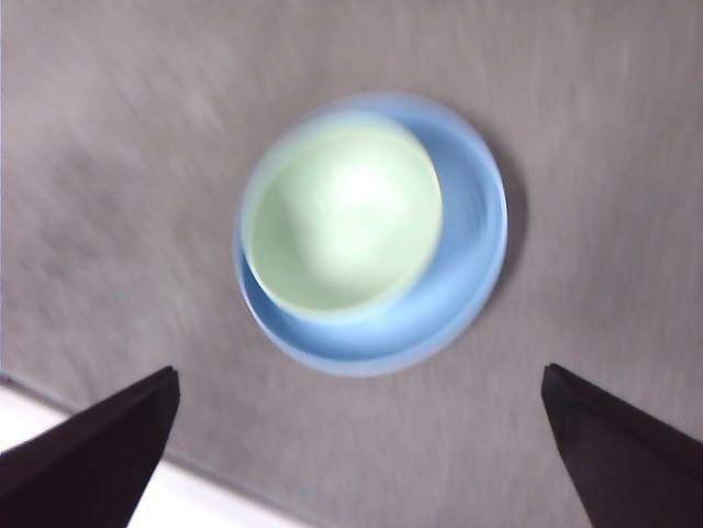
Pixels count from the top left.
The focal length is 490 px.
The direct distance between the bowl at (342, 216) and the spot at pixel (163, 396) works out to 26.5 cm.
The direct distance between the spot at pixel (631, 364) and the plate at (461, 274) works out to 11.0 cm.
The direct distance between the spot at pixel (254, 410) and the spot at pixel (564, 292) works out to 23.2 cm.
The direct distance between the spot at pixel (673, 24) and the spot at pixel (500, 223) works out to 17.7 cm.
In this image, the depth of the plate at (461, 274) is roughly 32.9 cm.
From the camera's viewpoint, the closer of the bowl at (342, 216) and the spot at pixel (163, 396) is the spot at pixel (163, 396).
